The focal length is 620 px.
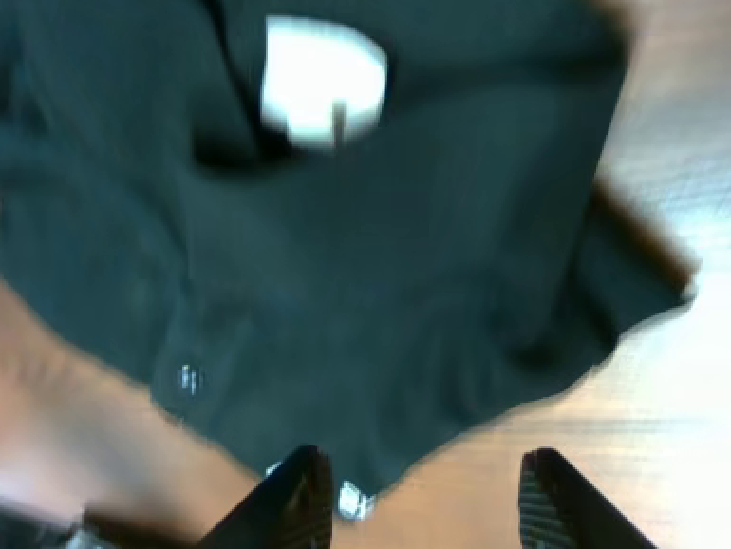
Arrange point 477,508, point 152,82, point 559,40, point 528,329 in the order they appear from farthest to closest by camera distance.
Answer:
point 477,508, point 152,82, point 528,329, point 559,40

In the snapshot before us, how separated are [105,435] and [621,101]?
1.477ft

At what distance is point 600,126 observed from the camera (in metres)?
0.15

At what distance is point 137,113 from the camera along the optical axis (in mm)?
221

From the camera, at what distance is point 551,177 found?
164 mm

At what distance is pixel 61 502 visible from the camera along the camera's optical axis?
2.172ft

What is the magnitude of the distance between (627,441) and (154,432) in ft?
1.04

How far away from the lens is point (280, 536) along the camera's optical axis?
0.07 metres

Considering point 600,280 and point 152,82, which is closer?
point 600,280

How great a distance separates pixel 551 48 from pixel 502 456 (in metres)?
0.18

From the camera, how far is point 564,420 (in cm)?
22.8

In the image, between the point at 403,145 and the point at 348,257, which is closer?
the point at 403,145

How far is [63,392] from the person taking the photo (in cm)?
46.6

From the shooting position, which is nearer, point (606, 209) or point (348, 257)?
point (606, 209)

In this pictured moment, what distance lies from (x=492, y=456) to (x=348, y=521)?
0.14 m

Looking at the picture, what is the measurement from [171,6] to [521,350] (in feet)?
0.51

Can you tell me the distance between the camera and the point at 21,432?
0.58 meters

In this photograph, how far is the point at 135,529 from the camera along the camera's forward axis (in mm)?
593

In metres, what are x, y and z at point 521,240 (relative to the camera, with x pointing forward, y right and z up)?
(0.176, 0.046, 0.010)

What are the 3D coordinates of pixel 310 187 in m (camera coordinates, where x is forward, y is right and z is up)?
(0.195, -0.017, 0.028)

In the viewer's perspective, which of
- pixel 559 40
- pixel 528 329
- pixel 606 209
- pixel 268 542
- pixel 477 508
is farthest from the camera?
pixel 477 508

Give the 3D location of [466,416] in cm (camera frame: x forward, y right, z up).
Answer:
(22.5, 3.7, -5.2)

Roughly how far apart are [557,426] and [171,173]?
0.563 ft
